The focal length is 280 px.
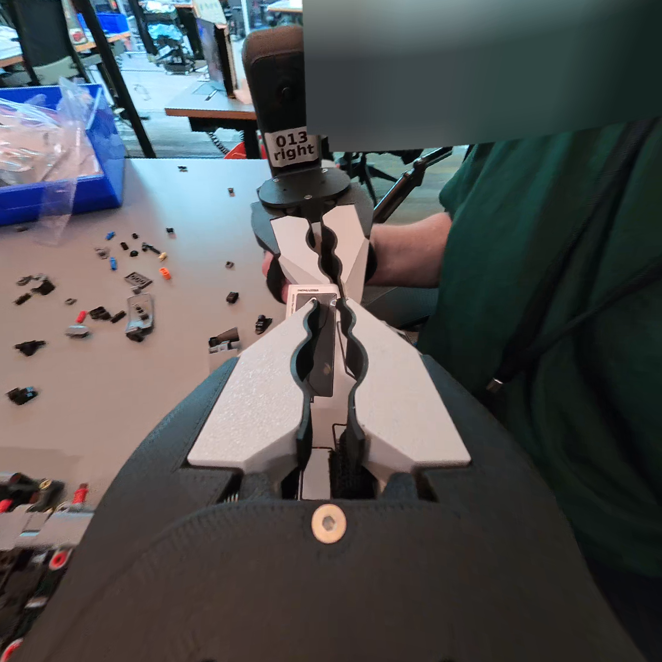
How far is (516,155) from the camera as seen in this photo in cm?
23.5

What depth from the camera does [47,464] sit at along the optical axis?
8.22 inches

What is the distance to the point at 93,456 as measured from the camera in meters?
0.213

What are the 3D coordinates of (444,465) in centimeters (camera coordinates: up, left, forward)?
(-3.0, -2.6, 6.2)

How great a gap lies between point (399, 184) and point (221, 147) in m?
1.988

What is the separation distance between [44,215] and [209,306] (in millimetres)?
287

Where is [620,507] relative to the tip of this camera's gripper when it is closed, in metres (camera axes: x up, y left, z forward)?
(-0.146, -0.213, 0.054)

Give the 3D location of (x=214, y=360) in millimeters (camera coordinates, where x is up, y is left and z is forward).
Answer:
(-25, 98, 234)

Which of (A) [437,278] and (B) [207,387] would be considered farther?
(A) [437,278]

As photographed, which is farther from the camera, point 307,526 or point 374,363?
point 374,363

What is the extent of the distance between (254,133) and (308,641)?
1.818 meters

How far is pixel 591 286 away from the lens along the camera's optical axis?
0.628 feet

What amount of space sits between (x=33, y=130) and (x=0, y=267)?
22.2 centimetres

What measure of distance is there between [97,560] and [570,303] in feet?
0.881

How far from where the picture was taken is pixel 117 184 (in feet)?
1.471

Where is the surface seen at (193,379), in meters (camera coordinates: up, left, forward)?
(-0.044, 0.127, 0.257)

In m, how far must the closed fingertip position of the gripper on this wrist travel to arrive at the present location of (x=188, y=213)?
0.397

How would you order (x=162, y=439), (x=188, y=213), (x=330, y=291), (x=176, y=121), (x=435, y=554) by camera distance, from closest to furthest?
(x=435, y=554), (x=162, y=439), (x=330, y=291), (x=188, y=213), (x=176, y=121)

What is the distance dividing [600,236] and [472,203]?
0.118m

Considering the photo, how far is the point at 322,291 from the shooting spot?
0.506ft

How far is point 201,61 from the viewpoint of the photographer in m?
4.649

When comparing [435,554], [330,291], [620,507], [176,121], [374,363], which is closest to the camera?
[435,554]

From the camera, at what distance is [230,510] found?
51 mm

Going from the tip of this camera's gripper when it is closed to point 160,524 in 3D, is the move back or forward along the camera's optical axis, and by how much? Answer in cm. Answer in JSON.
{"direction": "back", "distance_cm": 9.9}

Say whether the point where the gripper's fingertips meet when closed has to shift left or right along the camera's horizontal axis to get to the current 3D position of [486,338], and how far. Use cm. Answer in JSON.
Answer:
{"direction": "right", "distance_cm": 14.3}

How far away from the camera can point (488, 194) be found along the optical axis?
0.260 m

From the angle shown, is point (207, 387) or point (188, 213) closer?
point (207, 387)
